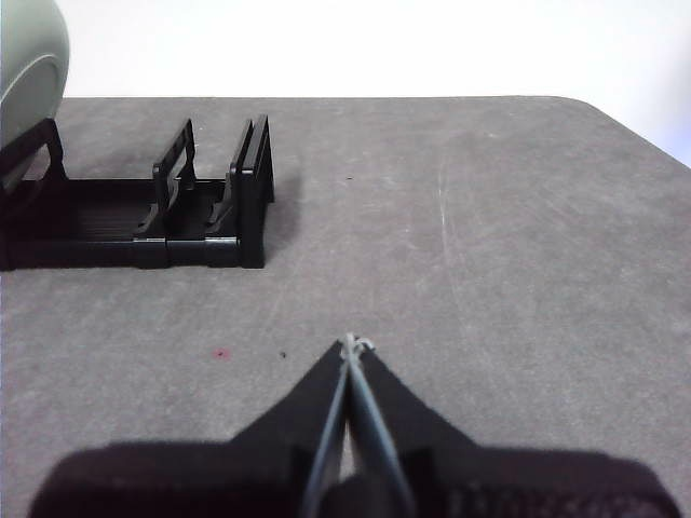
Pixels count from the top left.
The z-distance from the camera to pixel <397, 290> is 339mm.
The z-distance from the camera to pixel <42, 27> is 321mm.
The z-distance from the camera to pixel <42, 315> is 308mm.
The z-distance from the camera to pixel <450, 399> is 261mm.
